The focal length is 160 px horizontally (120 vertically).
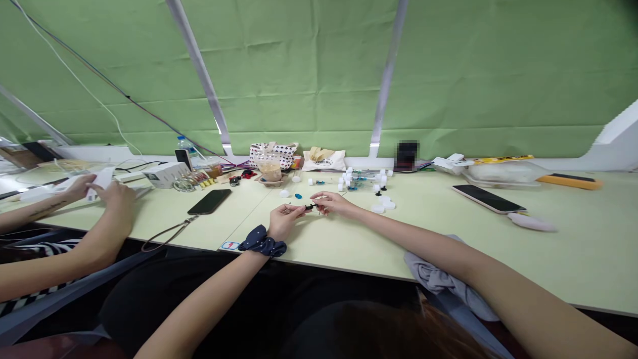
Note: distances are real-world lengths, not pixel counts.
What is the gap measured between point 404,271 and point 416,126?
25.82 inches

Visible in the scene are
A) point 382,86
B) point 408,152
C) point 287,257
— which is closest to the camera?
point 287,257

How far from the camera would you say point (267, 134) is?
77.0cm

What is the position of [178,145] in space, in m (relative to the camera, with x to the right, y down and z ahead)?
(-0.738, -0.239, 0.800)

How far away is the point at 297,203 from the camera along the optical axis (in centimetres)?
53.8

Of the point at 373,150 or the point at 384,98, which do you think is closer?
the point at 384,98

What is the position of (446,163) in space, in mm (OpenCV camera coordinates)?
(479, -81, 639)

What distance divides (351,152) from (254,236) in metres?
0.612

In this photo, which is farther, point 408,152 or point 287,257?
point 408,152

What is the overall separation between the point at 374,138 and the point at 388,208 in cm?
42.8

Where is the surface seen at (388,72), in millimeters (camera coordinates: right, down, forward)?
(245, -499, 588)

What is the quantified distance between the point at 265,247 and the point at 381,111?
750mm

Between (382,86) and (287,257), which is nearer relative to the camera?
(287,257)

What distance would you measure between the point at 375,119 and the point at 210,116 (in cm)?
76.1

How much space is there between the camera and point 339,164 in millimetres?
741

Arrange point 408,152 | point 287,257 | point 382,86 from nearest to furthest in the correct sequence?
1. point 287,257
2. point 382,86
3. point 408,152

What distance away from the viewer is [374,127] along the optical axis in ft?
2.297

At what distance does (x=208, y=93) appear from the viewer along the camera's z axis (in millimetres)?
727

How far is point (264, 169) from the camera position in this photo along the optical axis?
0.582m

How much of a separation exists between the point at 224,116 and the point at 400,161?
2.868 ft

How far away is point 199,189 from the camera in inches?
25.08

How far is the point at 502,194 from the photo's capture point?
0.584m

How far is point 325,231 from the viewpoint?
395mm
